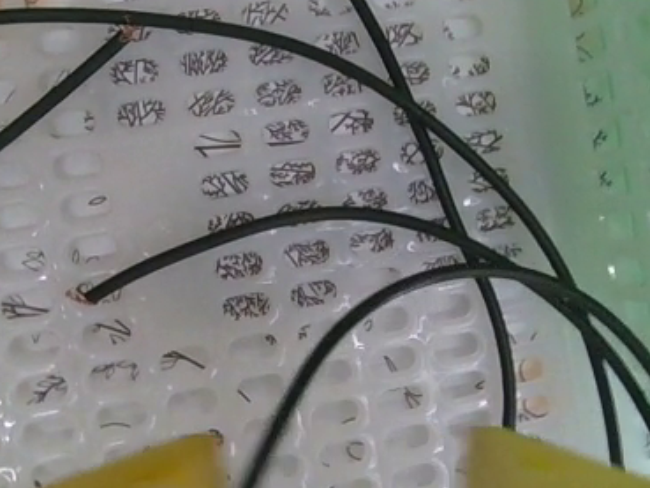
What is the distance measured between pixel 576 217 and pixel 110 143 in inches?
4.35

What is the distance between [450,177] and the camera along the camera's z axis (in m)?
0.165

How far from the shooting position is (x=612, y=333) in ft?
0.531

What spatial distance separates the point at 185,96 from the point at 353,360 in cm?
7.3

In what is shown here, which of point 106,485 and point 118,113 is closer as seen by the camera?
point 106,485

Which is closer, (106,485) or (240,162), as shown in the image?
(106,485)

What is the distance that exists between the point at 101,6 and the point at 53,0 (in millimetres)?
10

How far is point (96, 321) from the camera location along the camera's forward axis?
155 millimetres

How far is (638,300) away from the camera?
15.6 cm

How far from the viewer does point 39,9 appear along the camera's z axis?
14.8cm

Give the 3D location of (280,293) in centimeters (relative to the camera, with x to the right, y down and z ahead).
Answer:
(-1.0, 1.1, 16.0)

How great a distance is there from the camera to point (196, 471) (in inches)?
3.18

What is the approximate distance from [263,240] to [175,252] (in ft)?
0.066

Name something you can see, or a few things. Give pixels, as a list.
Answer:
- black cables (286, 43)

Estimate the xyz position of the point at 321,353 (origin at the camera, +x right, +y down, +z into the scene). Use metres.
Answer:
(-0.001, 0.025, 0.162)

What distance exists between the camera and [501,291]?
167 mm

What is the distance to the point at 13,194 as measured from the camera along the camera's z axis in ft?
0.496
